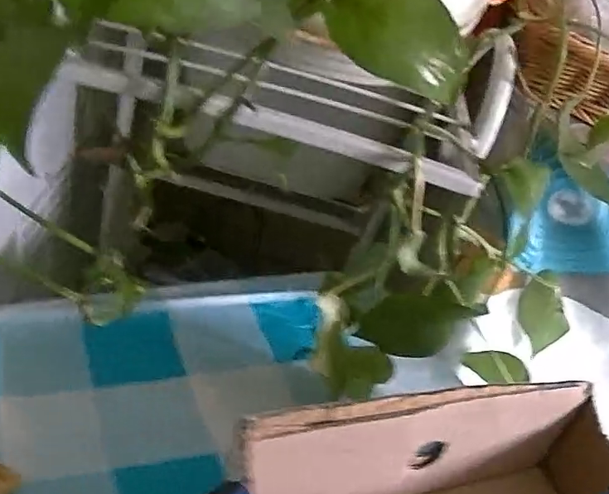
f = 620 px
distance camera to the surface at (118, 83) (inches): 10.1
deeper object, the surface at (291, 246) vs the surface at (437, 362): surface at (291, 246)
closer one (the surface at (188, 252), the surface at (26, 254)): surface at (26, 254)
